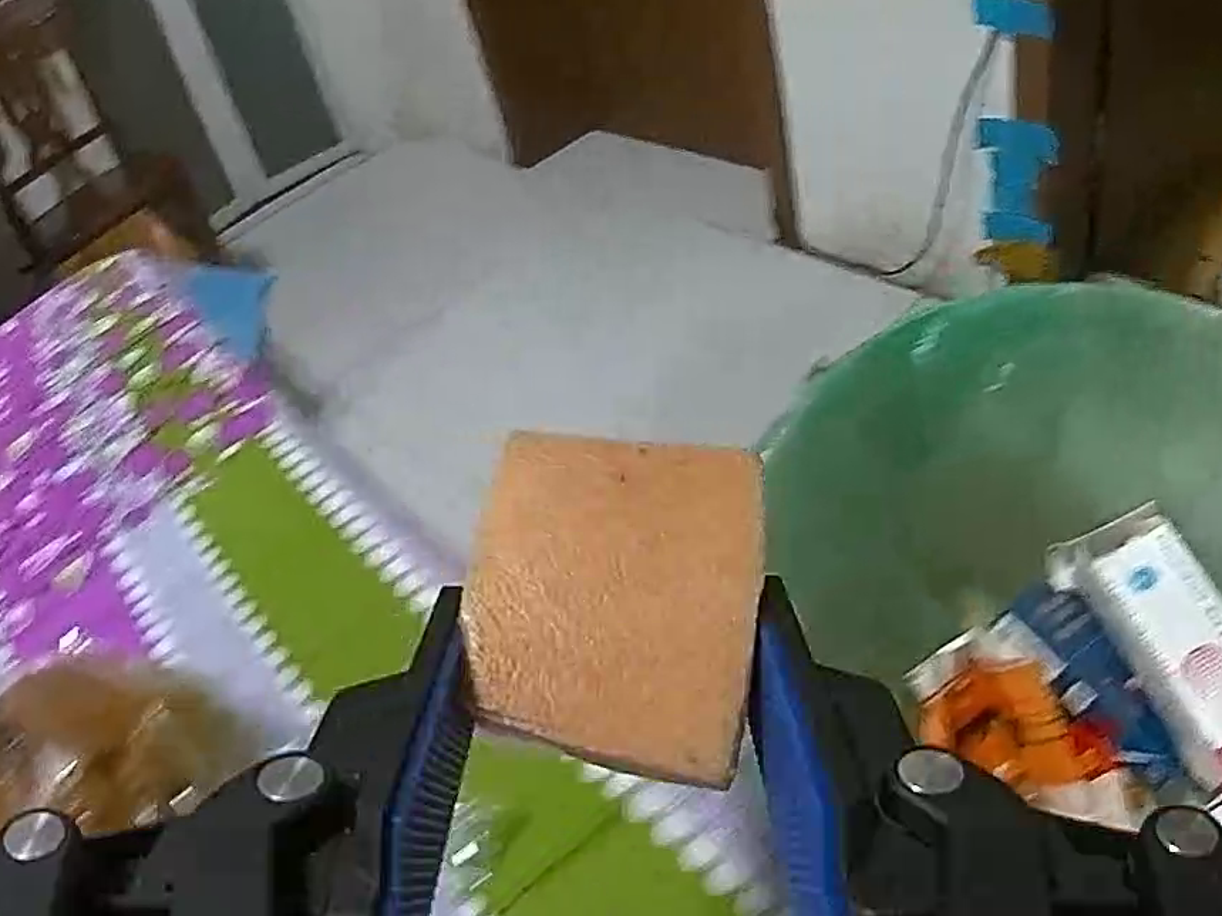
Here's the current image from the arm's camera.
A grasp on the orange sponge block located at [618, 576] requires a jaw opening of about 4 centimetres.
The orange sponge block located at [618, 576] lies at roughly 11 centimetres from the camera.
